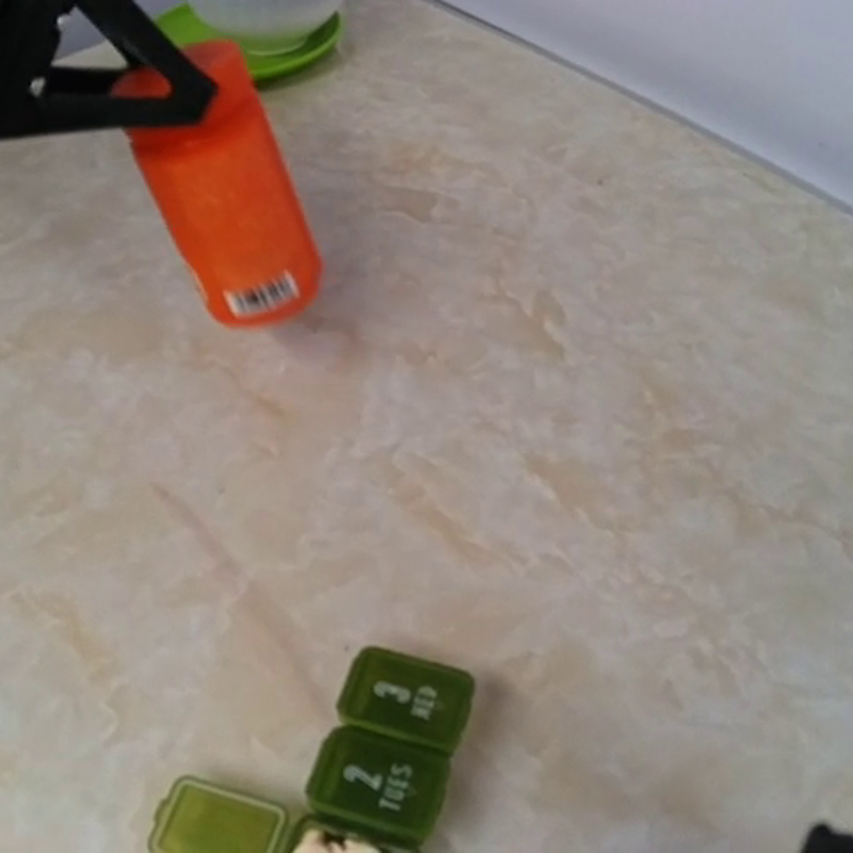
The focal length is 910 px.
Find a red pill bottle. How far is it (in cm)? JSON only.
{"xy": [217, 178], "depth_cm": 32.6}
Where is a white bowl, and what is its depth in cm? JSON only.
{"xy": [269, 27], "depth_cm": 57.9}
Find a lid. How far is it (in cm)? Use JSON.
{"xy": [201, 816], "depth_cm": 27.0}
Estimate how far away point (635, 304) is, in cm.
44.3
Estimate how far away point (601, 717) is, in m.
0.31
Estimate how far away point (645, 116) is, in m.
0.56
